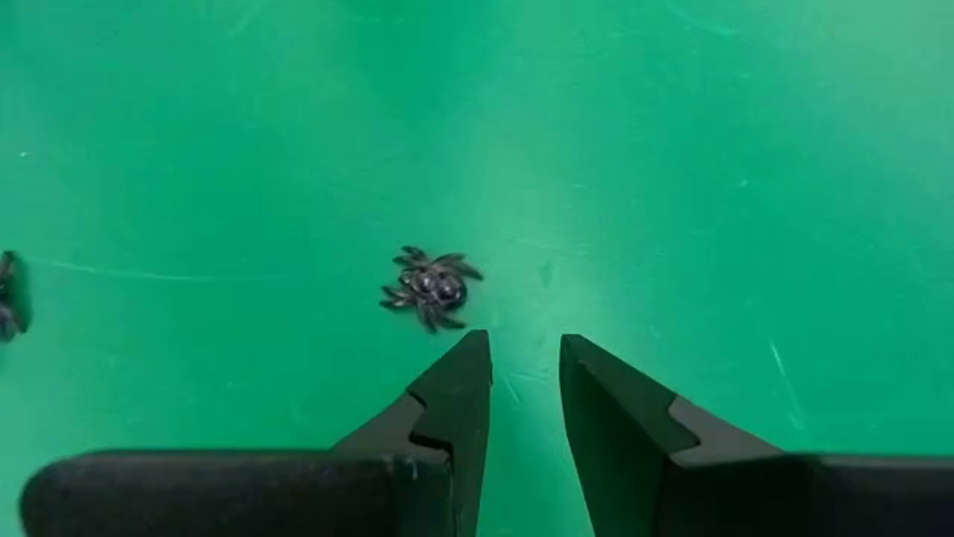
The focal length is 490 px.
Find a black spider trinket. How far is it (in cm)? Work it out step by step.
Location: (431, 284)
Endpoints: (398, 275), (466, 301)
Apparent size = √((466 − 398)² + (301 − 275)²) = 73 px
True size ≈ 2.5 cm
Depth = focal length × true size / apparent size = 490 × 2.5 / 73 = 16.8 cm
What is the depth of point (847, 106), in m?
0.19
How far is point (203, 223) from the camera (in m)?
0.17
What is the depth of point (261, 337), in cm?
15.6
